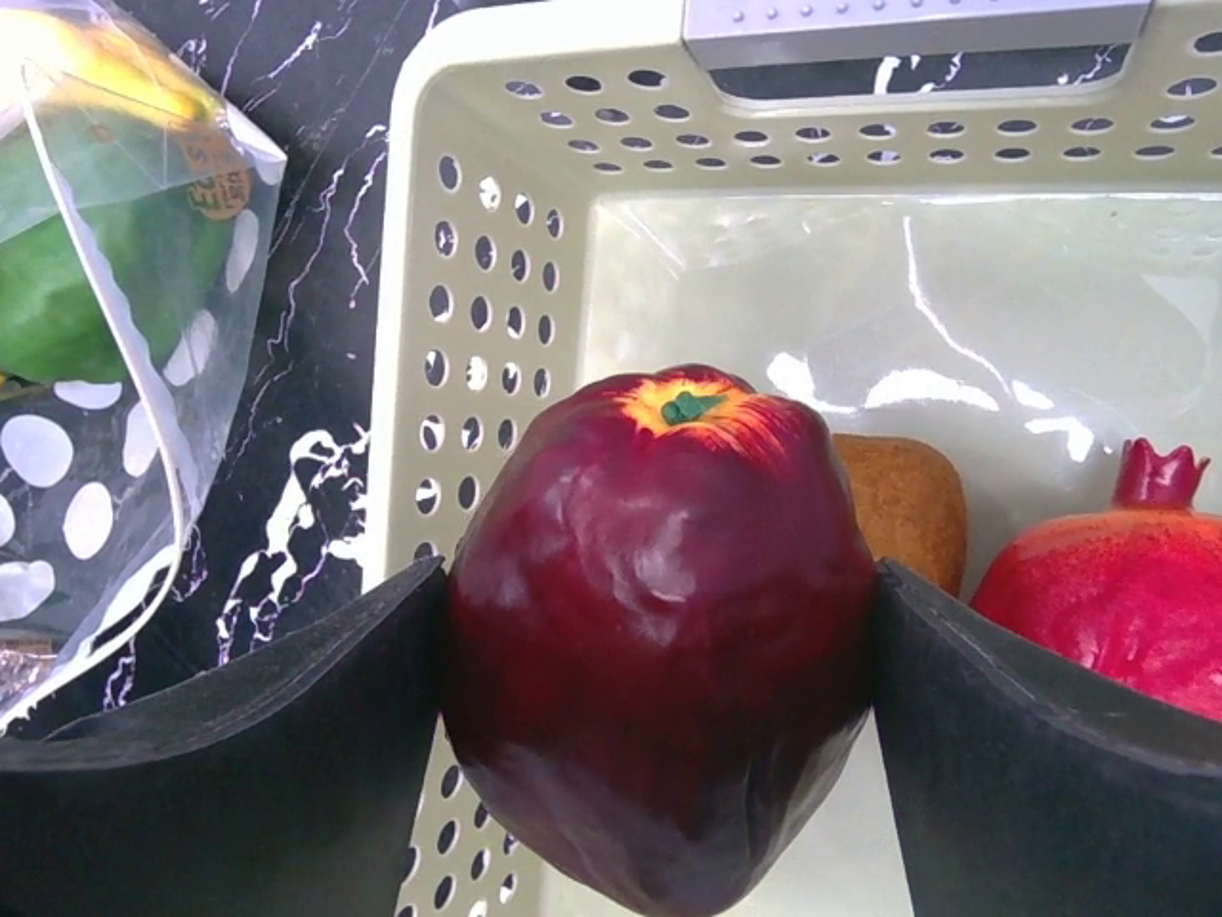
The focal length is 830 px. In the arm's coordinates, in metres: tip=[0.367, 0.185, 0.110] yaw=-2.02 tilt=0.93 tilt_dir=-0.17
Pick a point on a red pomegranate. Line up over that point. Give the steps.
Red pomegranate: pixel (1146, 587)
Going straight down, the gripper lands at: (624, 564)
Offset right in the image ≈ 0.089 m
Offset up in the image ≈ -0.005 m
Image right, in the arm's axes = (cos(yaw), sin(yaw)) = (cos(-2.02), sin(-2.02)) = (-0.434, -0.901)
Image up, in the arm's axes = (-sin(yaw), cos(yaw)) = (0.901, -0.434)
Move = offset right × image right + offset up × image up = 0.089 × (-0.434, -0.901) + (-0.005) × (0.901, -0.434) = (-0.043, -0.078) m
Target = tip + move = (0.367, 0.185) + (-0.043, -0.078) = (0.324, 0.107) m
Length of the move = √((-0.043)² + (-0.078)²) = 0.089 m
Lined up to begin with (within 0.02 m)? 0.089 ≥ 0.02, so no
